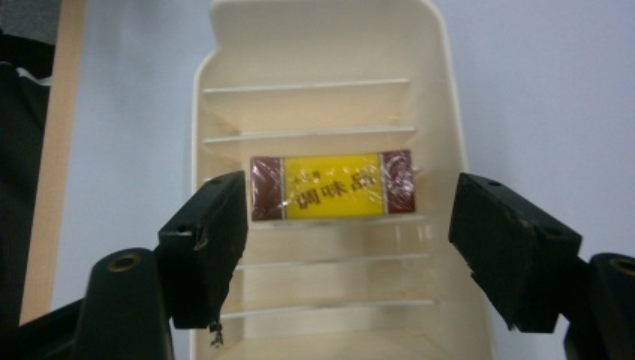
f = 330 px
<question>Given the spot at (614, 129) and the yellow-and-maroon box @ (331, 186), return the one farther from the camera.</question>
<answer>The spot at (614, 129)</answer>
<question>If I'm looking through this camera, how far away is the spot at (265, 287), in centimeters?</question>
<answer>22.8 cm</answer>
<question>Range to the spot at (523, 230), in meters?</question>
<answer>0.066 m</answer>
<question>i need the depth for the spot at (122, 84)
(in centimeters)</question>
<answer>25.6 cm</answer>
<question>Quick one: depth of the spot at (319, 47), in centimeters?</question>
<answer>20.2 cm</answer>
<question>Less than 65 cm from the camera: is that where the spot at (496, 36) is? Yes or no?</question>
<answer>Yes</answer>
